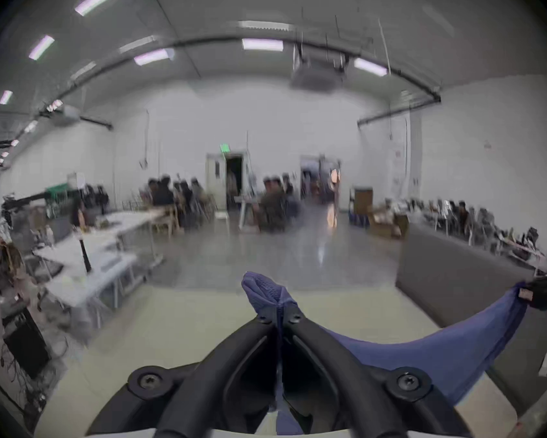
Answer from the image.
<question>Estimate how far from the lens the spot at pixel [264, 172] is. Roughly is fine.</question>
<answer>661 centimetres</answer>
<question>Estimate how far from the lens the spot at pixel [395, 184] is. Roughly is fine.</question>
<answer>661 centimetres</answer>
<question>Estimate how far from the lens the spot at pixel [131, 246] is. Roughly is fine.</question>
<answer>294 centimetres</answer>
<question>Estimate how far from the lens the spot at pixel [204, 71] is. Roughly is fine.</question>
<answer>513 centimetres</answer>
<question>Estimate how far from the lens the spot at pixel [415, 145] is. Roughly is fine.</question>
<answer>554 centimetres</answer>
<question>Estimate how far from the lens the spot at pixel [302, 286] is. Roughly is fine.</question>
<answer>214 centimetres</answer>
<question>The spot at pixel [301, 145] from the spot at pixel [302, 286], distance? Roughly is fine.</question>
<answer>568 centimetres</answer>
